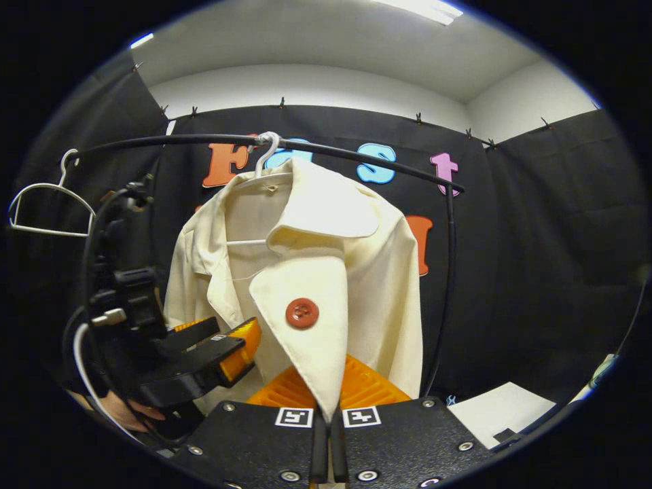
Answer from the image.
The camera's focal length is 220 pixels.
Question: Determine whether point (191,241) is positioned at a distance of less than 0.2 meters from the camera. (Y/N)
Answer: N

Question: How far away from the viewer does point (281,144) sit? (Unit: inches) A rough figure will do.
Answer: The depth is 12 inches.

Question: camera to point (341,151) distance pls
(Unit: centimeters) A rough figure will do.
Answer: Point (341,151) sits about 34 centimeters away.

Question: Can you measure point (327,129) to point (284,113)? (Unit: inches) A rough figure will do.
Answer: Best guess: 11 inches.

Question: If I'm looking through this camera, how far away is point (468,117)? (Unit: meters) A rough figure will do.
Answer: Estimated at 1.53 meters.

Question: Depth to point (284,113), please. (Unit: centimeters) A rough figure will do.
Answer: The camera is 99 centimeters from point (284,113).

